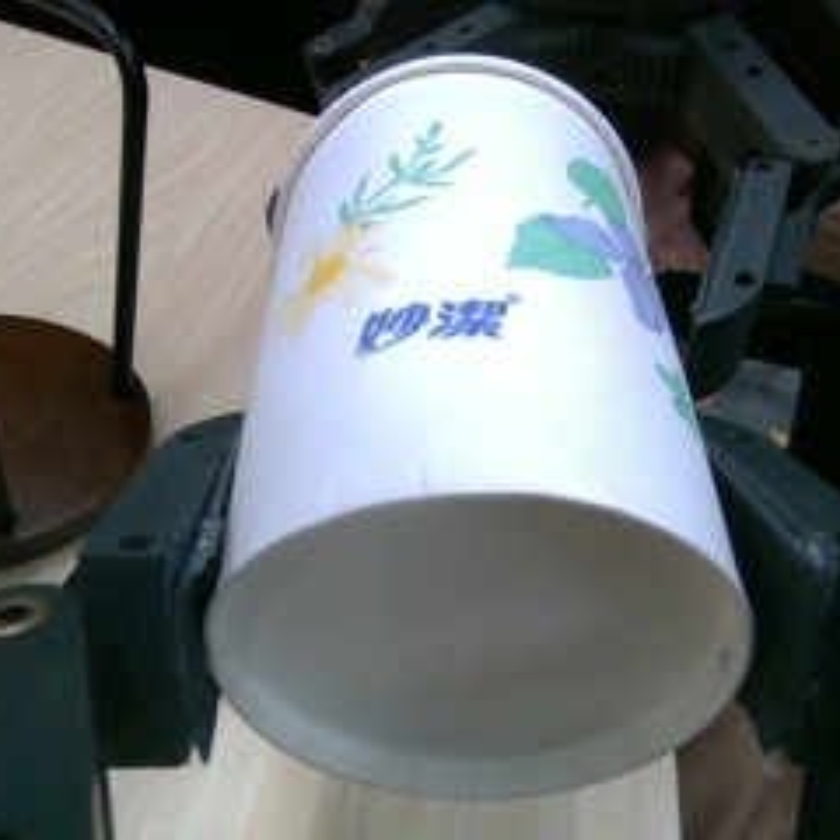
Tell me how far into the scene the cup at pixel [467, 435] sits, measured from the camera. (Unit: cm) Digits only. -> 6.2
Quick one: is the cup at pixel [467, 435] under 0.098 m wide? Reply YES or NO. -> YES
